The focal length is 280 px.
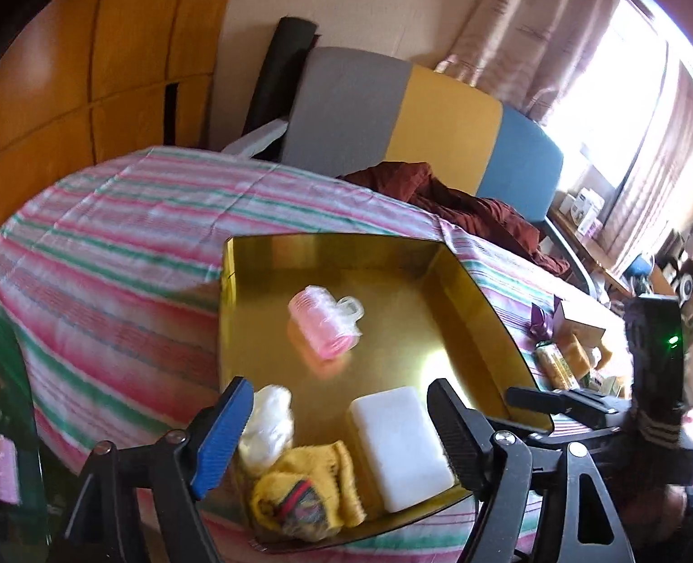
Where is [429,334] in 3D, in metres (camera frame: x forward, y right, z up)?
(0.301, 0.094, -0.059)

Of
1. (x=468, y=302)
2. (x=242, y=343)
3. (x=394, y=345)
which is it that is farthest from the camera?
(x=468, y=302)

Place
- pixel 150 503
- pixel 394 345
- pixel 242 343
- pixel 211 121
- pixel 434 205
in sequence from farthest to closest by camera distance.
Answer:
1. pixel 211 121
2. pixel 434 205
3. pixel 394 345
4. pixel 242 343
5. pixel 150 503

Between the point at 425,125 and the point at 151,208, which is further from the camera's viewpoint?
the point at 425,125

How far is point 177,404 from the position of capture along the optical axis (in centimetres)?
18.0

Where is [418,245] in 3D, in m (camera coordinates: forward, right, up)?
(0.348, 0.092, 0.047)

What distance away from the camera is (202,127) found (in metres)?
1.046

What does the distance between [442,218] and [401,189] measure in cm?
11.5

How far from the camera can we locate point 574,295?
0.530 meters

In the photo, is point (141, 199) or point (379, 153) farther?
point (379, 153)

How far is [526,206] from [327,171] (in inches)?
32.46

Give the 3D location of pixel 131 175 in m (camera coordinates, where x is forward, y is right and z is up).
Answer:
(0.416, -0.439, 0.233)

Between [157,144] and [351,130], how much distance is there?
2.438 feet

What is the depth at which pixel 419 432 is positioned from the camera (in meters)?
0.188

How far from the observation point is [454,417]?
7.9 centimetres

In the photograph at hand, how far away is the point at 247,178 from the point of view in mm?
468

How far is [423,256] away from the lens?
364 millimetres

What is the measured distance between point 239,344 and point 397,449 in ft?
0.535

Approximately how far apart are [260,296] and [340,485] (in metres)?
0.202

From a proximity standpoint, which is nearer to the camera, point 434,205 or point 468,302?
point 468,302

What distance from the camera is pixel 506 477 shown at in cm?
4.8

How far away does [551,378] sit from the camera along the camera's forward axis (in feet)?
0.973

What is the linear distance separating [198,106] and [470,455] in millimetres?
1402
